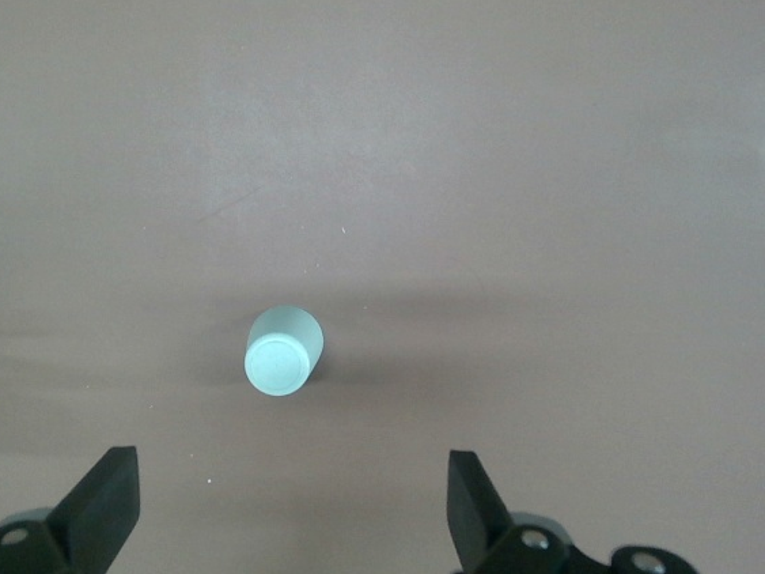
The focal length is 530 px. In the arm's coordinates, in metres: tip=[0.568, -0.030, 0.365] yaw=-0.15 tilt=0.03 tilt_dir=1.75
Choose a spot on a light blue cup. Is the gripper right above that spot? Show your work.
Light blue cup: at (286, 338)
Going straight down, the gripper lands at: (323, 299)
Gap right in the image ≈ -0.030 m
Gap up in the image ≈ -0.020 m
Image right, in the arm's axes = (cos(yaw), sin(yaw)) = (cos(-0.15), sin(-0.15)) = (0.989, -0.149)
Image up, in the arm's axes = (-sin(yaw), cos(yaw)) = (0.149, 0.989)
Move = gap right × image right + gap up × image up = -0.030 × (0.989, -0.149) + (-0.020) × (0.149, 0.989) = (-0.033, -0.015) m
Target = tip + move = (0.568, -0.030) + (-0.033, -0.015) = (0.535, -0.045) m
Length of the move = √((-0.033)² + (-0.015)²) = 0.036 m
Lined up (within 0.02 m)? 0.036 ≥ 0.02, so no
